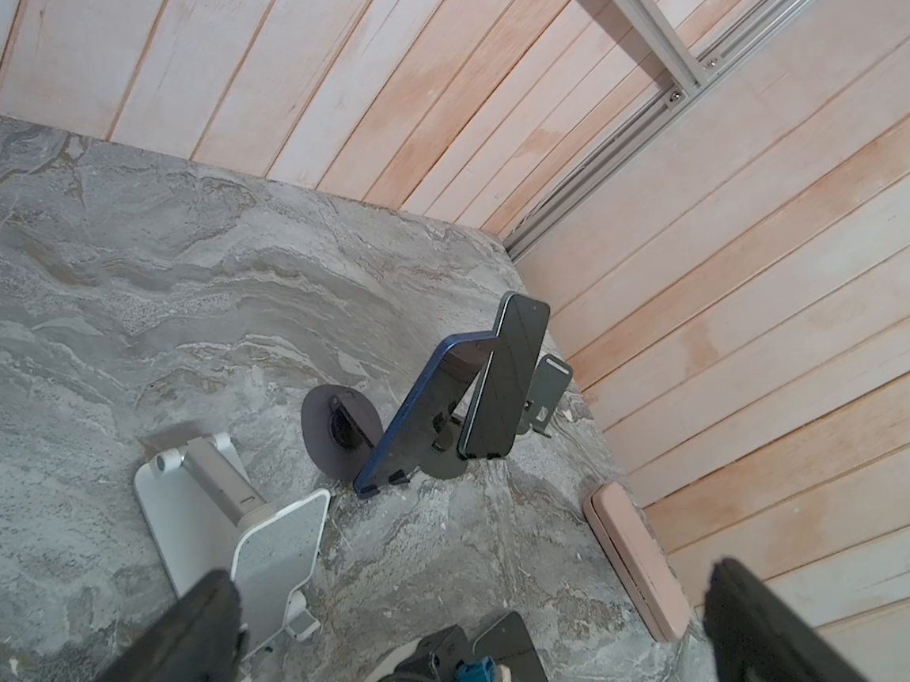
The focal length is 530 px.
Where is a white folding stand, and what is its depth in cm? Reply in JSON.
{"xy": [215, 525], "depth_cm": 34.0}
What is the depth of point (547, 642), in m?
0.492
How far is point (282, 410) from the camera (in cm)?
43.1
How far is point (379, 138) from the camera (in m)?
0.615
